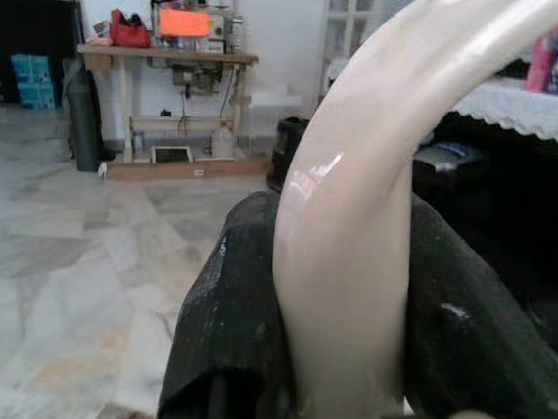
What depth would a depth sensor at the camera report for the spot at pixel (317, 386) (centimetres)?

6.3 cm.

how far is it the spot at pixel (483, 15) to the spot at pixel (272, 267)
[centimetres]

It's about 5.7 cm.

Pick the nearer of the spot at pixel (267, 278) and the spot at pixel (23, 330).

The spot at pixel (267, 278) is closest.

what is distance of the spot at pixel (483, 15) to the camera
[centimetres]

Looks like 6.8 cm.

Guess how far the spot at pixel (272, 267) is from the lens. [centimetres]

About 6.5 cm from the camera.

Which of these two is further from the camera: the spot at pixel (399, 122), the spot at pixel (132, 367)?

The spot at pixel (132, 367) is the more distant one.

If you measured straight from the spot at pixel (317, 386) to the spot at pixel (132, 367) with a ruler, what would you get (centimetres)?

Roughly 110.9 cm in a straight line.

